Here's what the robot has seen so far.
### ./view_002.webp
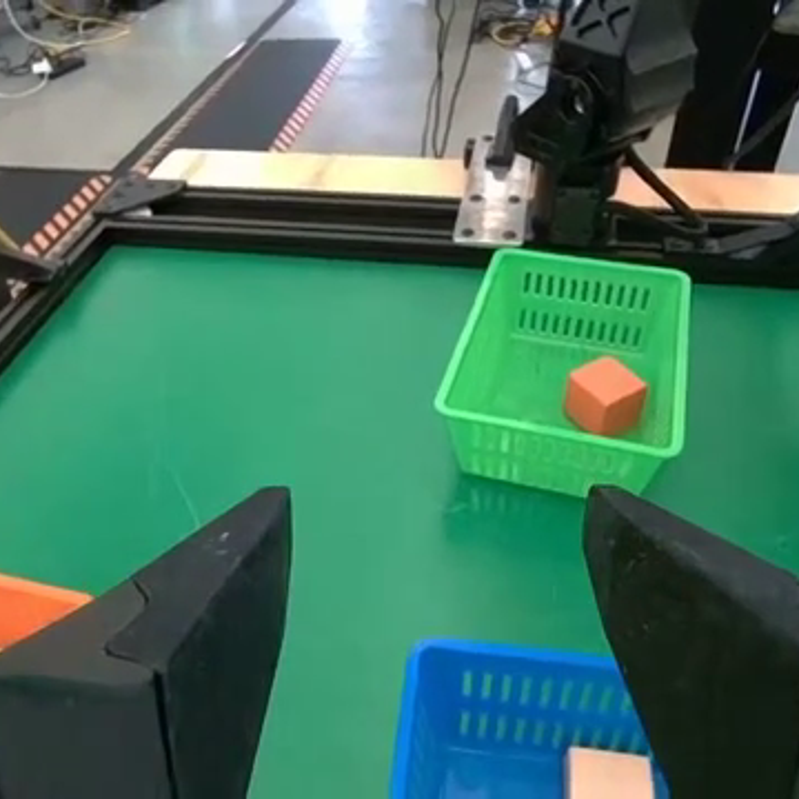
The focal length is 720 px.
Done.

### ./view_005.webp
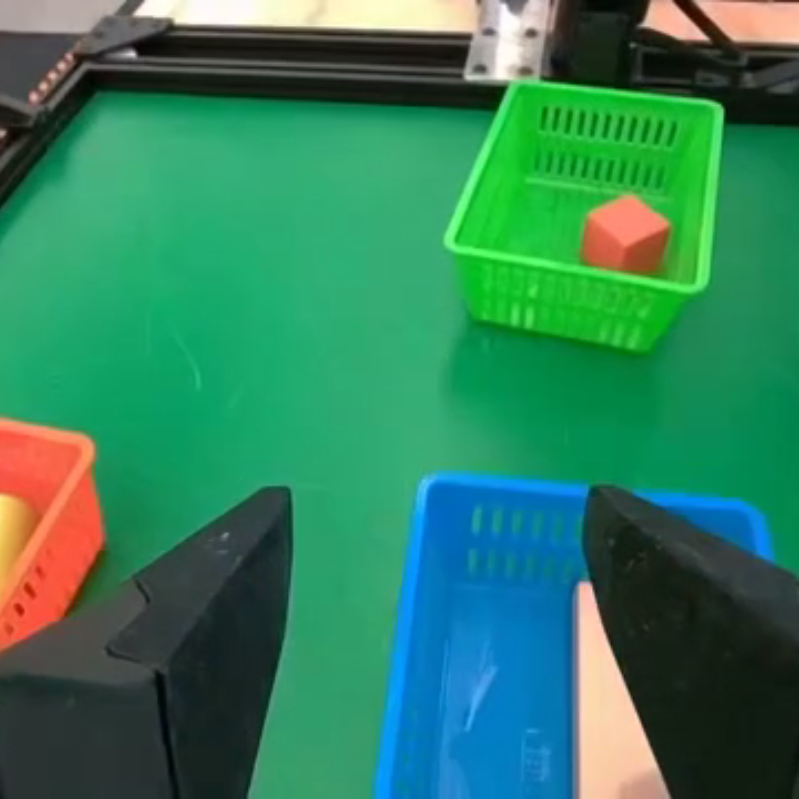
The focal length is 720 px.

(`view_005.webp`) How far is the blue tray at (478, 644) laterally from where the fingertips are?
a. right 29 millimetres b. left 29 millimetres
a

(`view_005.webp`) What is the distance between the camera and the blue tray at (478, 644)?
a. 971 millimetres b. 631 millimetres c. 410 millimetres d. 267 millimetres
d

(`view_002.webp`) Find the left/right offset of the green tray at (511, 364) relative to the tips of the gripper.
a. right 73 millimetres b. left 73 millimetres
a

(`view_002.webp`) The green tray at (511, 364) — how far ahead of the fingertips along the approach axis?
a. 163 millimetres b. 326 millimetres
b

